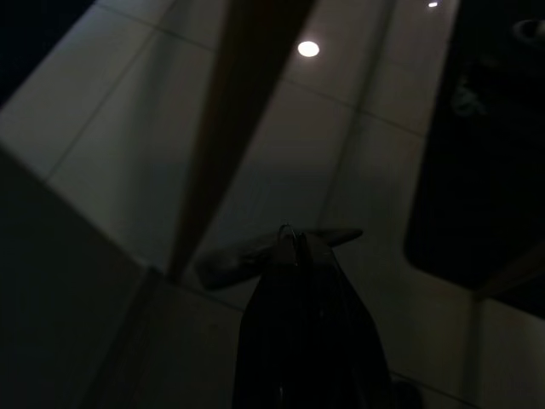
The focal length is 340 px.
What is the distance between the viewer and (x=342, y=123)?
0.86 m

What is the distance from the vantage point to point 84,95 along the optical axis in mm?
816

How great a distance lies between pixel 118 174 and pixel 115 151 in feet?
0.19

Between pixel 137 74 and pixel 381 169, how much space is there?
0.65m

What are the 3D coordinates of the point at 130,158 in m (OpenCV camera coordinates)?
(-0.328, -0.113, 0.782)

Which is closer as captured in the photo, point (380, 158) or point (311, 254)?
point (311, 254)

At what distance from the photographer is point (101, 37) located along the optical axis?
2.825 ft

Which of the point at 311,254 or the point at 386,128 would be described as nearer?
the point at 311,254

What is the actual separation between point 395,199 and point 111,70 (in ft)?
2.54

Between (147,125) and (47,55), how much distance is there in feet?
1.09

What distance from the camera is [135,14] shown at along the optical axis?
2.910 ft

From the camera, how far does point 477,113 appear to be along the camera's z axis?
909 millimetres

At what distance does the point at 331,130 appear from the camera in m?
0.85

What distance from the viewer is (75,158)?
77.7cm

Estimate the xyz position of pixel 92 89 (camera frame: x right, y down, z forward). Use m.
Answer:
(-0.441, -0.289, 0.821)

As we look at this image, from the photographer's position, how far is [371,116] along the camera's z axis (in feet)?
2.85

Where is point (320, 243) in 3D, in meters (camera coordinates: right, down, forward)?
(0.014, 0.010, 0.096)

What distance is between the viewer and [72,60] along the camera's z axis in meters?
0.84

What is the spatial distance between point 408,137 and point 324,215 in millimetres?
310

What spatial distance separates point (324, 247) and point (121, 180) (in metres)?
0.77

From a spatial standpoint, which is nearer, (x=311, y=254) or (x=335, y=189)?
(x=311, y=254)
